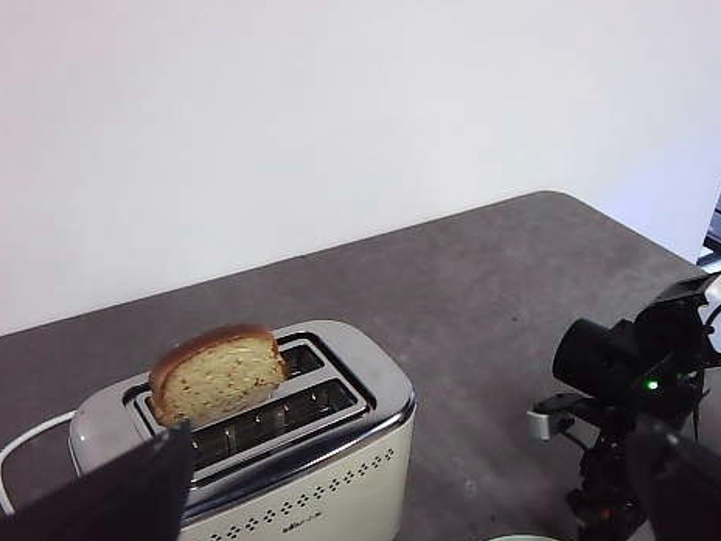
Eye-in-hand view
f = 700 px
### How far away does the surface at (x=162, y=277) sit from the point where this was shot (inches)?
The surface at (x=162, y=277) has a depth from the camera of 38.6 in.

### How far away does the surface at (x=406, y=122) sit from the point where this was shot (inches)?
The surface at (x=406, y=122) has a depth from the camera of 41.7 in.

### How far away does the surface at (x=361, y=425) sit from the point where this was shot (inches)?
The surface at (x=361, y=425) has a depth from the camera of 21.0 in.

